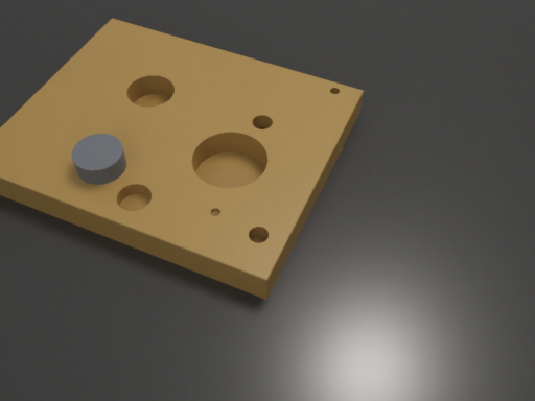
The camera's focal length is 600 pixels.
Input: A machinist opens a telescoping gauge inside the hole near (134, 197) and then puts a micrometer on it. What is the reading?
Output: 0.02 meters
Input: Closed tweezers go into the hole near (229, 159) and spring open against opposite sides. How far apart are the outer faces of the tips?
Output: 0.05 meters
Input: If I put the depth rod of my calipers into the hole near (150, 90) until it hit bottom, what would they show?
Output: 0.02 meters
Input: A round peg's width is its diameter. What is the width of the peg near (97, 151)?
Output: 0.03 meters
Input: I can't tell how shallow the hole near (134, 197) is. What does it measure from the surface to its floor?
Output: 0.01 meters
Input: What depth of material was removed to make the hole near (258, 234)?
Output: 0.01 meters
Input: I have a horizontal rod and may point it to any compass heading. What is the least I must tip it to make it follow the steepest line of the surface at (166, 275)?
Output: 0°
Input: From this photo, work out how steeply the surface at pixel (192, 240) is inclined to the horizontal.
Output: 0°
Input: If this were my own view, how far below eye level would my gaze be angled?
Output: 51°
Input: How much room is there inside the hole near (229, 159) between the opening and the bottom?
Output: 0.02 meters
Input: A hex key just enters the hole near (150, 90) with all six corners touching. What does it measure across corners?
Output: 0.03 meters
